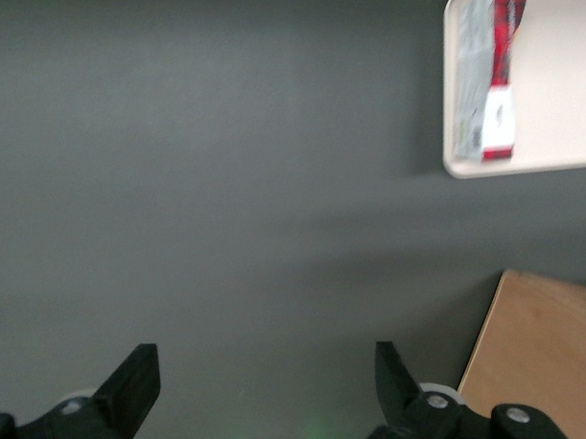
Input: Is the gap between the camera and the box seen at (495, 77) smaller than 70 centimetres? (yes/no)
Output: yes
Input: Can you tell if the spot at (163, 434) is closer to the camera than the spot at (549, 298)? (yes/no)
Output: no
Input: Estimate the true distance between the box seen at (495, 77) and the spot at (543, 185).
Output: around 24.1 centimetres
